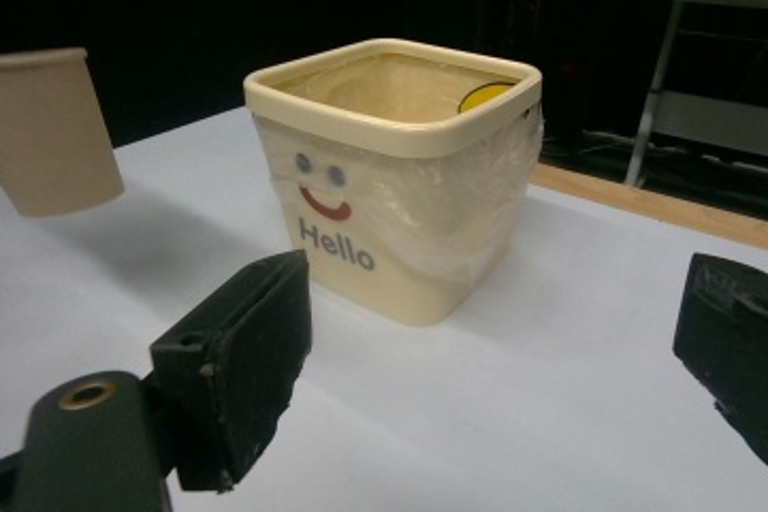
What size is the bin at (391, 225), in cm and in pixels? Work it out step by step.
Real size ≈ 17.5 cm
Opposite edges: (265, 155), (521, 204)
Apparent size = √((521 − 265)² + (204 − 155)²) = 261 px
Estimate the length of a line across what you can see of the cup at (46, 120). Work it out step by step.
Real size ≈ 8.6 cm
Opposite edges: (33, 51), (65, 212)
Apparent size = √((65 − 33)² + (212 − 51)²) = 164 px
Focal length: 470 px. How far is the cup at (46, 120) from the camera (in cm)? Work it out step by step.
Distance from the camera = focal length × real size / apparent size = 470 × 8.6 / 164 = 24.6 cm
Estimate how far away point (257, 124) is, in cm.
29.9
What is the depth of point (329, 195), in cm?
29.1
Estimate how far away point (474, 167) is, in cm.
26.8
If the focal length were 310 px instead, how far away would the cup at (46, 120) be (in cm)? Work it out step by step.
Distance from the camera = focal length × real size / apparent size = 310 × 8.6 / 164 = 16.3 cm
